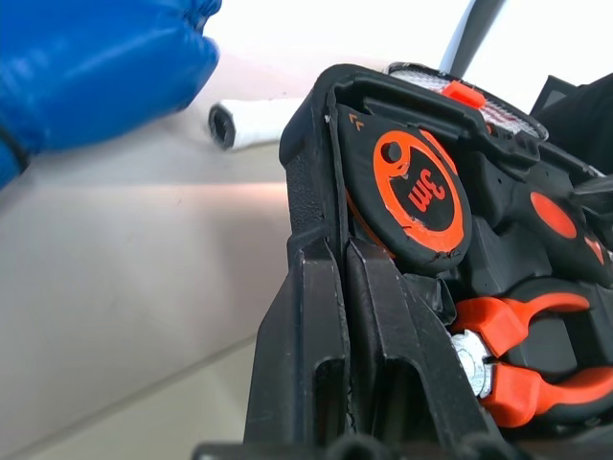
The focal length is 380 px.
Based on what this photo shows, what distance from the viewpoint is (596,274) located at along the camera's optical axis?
0.541ft

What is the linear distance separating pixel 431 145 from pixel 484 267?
0.160 ft

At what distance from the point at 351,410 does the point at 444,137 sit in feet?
0.404

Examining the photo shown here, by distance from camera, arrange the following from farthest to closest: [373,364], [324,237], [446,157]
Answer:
1. [446,157]
2. [324,237]
3. [373,364]

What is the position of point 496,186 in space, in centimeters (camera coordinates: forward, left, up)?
(15.5, -7.9, 1.8)

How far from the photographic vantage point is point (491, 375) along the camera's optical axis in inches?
4.53

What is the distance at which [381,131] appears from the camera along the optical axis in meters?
0.123

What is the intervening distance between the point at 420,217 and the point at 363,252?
0.041 meters

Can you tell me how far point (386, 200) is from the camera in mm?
114

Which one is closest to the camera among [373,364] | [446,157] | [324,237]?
[373,364]

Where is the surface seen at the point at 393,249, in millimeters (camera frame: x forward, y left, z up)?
(112, -26, -6)

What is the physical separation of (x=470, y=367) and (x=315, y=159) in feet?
0.257

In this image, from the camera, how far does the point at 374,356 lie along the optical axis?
61 mm

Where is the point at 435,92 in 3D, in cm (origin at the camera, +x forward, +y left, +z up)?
(15.3, -5.3, 5.6)

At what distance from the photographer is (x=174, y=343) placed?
138 mm

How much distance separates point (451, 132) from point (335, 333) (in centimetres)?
12.4

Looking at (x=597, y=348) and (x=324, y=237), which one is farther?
(x=597, y=348)

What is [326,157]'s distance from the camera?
0.357ft

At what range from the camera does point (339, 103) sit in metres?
0.122

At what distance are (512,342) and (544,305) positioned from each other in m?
0.029

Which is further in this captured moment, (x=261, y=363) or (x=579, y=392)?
(x=579, y=392)

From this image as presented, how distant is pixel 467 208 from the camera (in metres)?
0.134
